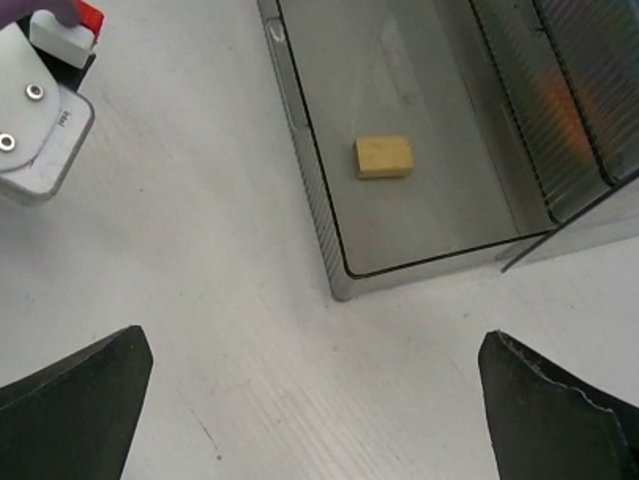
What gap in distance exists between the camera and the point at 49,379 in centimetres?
10.6

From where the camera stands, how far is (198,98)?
0.38m

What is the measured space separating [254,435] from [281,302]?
0.07 meters

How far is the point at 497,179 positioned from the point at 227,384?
0.683 ft

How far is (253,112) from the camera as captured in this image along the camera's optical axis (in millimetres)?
385

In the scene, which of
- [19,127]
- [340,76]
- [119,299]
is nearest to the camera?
[19,127]

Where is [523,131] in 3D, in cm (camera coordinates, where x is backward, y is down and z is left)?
(-33.1, -5.8, -10.9)

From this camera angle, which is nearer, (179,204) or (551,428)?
(551,428)

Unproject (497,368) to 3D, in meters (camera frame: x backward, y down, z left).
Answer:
(-0.135, 0.029, -0.040)

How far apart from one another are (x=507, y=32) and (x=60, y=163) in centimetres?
23.2

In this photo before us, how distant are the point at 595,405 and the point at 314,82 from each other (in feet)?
1.09

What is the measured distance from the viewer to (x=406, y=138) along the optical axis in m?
0.37

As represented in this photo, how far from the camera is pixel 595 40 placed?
0.26 m

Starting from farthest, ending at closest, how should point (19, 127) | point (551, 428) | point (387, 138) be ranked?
point (387, 138) → point (19, 127) → point (551, 428)

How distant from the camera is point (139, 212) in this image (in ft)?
1.15

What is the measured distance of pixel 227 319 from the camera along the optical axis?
0.34 metres

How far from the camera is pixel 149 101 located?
1.237 feet

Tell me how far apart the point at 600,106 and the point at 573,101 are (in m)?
0.02

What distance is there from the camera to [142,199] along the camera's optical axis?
1.161 ft

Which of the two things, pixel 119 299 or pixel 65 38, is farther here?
pixel 119 299

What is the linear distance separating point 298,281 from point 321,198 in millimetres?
50

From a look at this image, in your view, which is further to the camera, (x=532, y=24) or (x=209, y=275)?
(x=209, y=275)

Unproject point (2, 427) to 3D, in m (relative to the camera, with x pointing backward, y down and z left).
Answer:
(-0.087, 0.027, 0.045)
